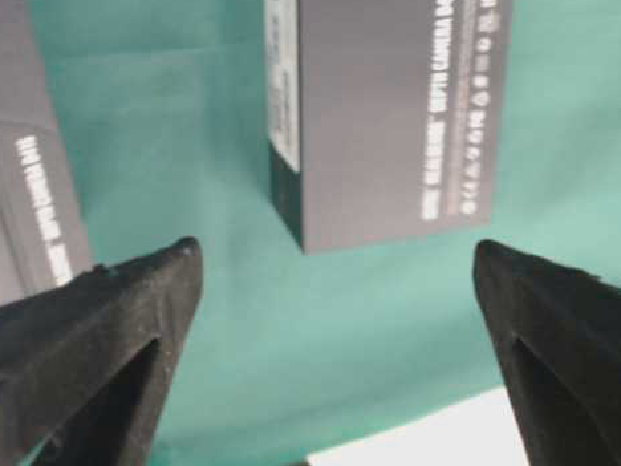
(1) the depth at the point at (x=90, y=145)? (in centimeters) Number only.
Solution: 35.8
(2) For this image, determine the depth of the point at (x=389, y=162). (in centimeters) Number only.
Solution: 34.7
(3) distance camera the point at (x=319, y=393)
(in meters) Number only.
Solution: 0.464
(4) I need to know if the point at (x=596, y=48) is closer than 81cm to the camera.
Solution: yes
